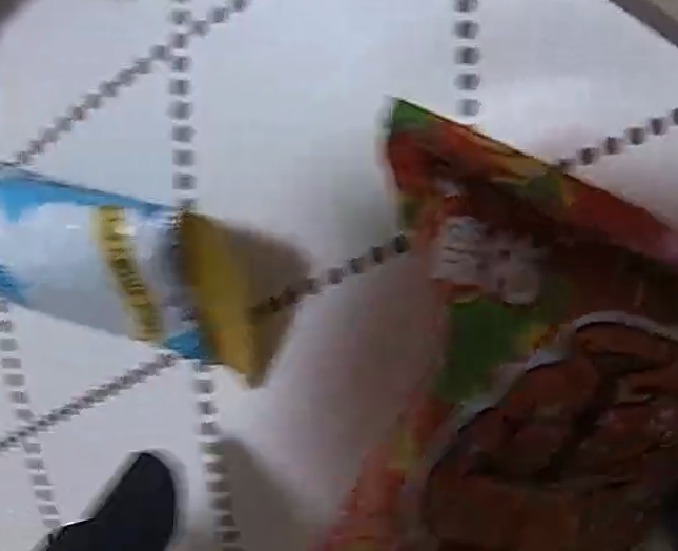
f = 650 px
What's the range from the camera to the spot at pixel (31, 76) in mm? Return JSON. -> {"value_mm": 131}
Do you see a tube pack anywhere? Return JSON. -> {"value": true}
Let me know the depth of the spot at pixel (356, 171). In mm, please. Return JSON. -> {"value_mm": 119}
